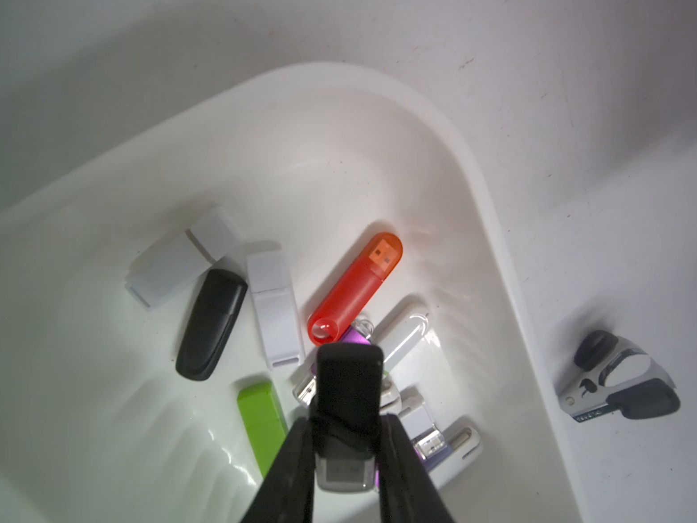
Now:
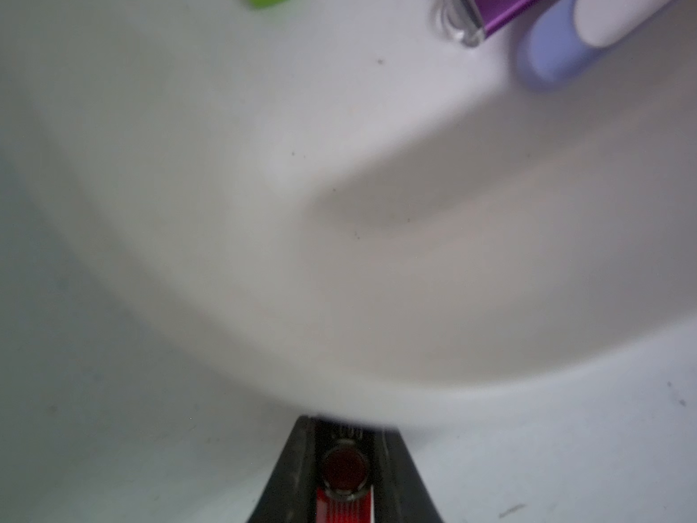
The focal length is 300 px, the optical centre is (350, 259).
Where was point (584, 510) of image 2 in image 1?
out of view
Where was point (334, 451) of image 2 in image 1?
moved
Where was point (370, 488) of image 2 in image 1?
moved
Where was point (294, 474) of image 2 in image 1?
on the gripper
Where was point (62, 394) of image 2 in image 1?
out of view
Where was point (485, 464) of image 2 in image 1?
out of view
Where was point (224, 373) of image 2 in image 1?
out of view
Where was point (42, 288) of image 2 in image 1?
out of view
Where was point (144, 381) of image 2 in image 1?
out of view
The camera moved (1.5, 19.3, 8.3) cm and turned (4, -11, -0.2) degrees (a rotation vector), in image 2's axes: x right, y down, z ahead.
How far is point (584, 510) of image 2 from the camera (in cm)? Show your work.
Same point in image 1: out of view, so can't triangulate
Estimated depth ≈ 10.8 cm
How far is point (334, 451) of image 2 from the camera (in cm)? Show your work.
Same point in image 1: it moved, so can't triangulate
Estimated depth ≈ 7.9 cm
